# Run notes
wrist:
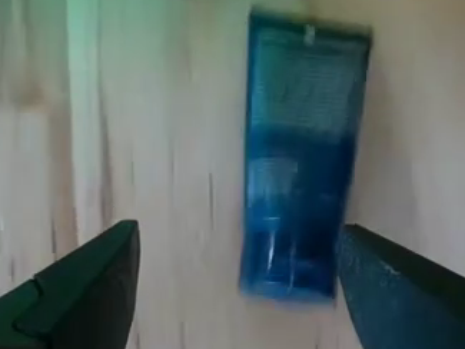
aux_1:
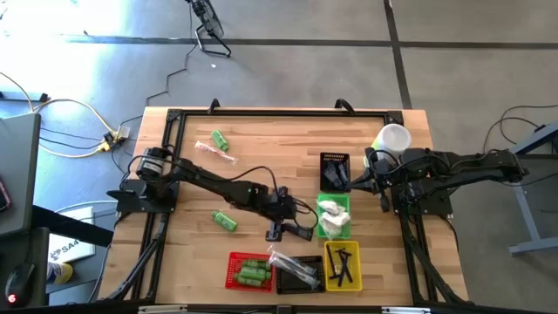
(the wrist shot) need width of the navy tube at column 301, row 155 1.3 in.
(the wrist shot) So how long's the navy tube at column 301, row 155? 3.5 in.
